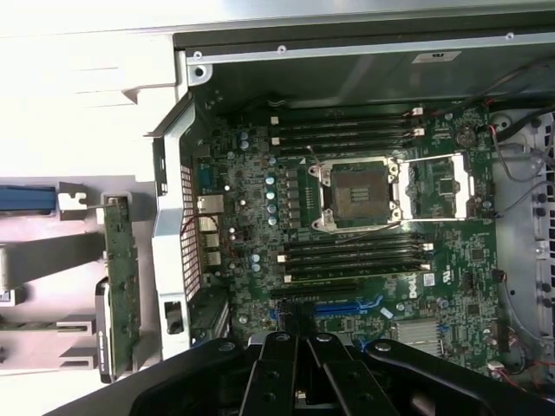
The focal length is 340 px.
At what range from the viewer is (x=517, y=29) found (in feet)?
0.667

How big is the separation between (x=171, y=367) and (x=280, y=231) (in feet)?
0.860

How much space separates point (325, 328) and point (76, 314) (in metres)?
0.266

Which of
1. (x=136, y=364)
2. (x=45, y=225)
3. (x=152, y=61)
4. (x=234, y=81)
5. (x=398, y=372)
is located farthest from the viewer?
(x=45, y=225)

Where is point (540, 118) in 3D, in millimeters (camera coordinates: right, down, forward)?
(285, -102, 365)

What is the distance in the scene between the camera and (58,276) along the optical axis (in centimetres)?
36.2

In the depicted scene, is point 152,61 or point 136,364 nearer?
point 152,61

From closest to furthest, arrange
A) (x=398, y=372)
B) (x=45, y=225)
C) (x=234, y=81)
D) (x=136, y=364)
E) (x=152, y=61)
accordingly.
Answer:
(x=398, y=372) → (x=152, y=61) → (x=234, y=81) → (x=136, y=364) → (x=45, y=225)

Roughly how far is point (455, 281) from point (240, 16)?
32.3 centimetres

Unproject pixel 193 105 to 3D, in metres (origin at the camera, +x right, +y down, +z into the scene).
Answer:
(-0.052, -0.067, 0.214)

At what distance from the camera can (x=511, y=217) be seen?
1.216ft

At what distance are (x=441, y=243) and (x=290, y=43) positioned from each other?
262mm

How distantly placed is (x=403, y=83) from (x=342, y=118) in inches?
2.79

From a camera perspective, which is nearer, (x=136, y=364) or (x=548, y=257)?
(x=136, y=364)

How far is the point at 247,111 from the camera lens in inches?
13.39

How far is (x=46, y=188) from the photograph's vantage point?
313 mm

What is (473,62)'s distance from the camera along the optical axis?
0.252m

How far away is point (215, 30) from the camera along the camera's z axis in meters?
0.197

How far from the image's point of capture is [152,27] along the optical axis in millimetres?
197

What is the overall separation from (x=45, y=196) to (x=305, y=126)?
0.255 m

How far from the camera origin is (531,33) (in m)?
0.204

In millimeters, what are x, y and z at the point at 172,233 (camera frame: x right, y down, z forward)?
(-62, 13, 201)

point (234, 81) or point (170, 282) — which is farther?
point (234, 81)
